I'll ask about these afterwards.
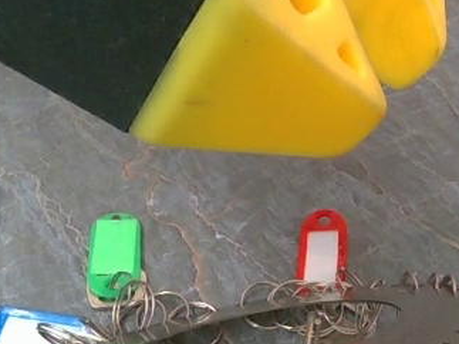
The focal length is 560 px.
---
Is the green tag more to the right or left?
left
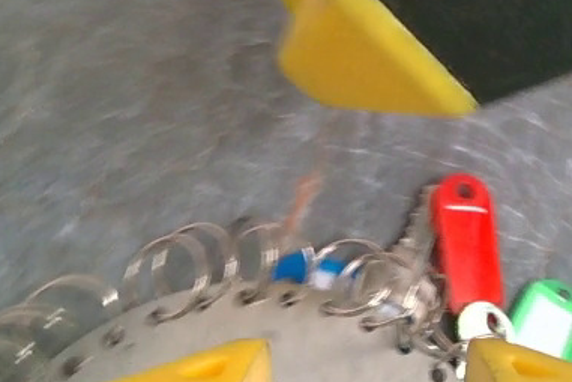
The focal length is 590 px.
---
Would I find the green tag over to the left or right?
right
